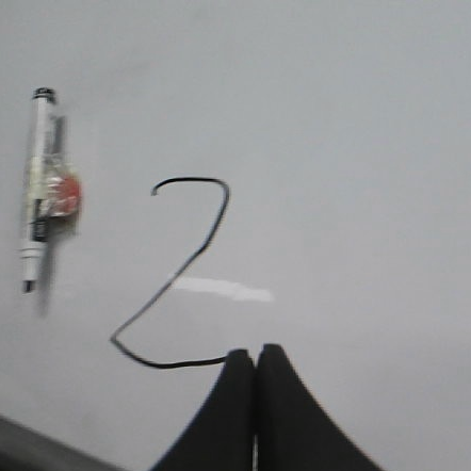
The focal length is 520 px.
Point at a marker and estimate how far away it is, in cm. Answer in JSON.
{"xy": [35, 218], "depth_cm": 33.8}
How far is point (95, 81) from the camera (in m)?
0.367
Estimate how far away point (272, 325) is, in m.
0.265
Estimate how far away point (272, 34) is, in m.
0.299
